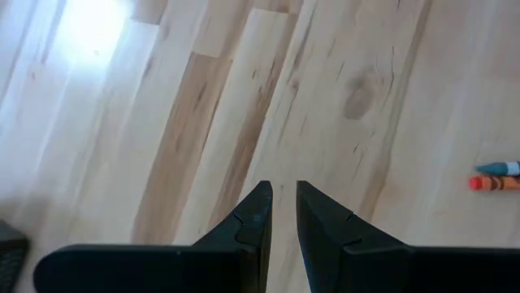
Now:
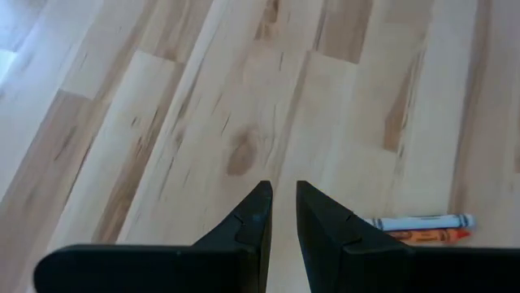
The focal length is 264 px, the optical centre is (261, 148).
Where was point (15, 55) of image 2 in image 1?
[158, 27]
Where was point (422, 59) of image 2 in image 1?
out of view
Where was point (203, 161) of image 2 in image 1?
[319, 106]
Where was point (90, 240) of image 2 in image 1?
[225, 176]
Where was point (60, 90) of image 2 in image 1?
[192, 53]
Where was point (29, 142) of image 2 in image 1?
[173, 97]
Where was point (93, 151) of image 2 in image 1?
[221, 102]
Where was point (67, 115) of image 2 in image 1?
[199, 73]
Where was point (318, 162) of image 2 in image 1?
[445, 102]
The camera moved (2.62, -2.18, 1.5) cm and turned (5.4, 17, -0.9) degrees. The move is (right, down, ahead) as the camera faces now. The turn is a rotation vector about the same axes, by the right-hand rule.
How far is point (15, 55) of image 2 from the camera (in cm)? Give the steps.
In image 1: (158, 27)
Lens distortion: small
Corrected for the turn = (158, 27) rotated by (-5.4, -17, 0.9) degrees = (62, 35)
Disparity in x = 62 - 15 = 47 px
Pixels from centre = 62 - 261 = -199 px
Depth = (focal length * move right - pixels from centre * move ahead) / disparity = (264 * 2.62 - (-199) * 1.5) / 47 = (691.68 - (-298.5)) / 47 = 990.18 / 47 = 21.1 cm
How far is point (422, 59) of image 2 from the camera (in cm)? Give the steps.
In image 1: out of view, so can't triangulate
Depth by eye ≈ 21.6 cm
